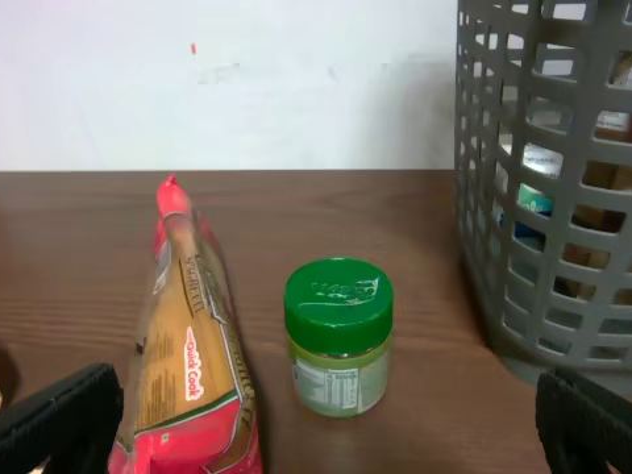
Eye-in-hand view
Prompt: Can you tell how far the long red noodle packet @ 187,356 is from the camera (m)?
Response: ~0.267 meters

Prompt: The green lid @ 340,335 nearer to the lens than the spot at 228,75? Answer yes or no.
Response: yes

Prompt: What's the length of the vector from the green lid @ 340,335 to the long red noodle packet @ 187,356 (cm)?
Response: ~10.1 centimeters

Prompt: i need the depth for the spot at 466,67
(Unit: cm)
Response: ~31.1 centimeters

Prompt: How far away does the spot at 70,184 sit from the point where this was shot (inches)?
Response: ~24.0 inches

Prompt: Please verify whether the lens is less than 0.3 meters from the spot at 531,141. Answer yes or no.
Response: yes

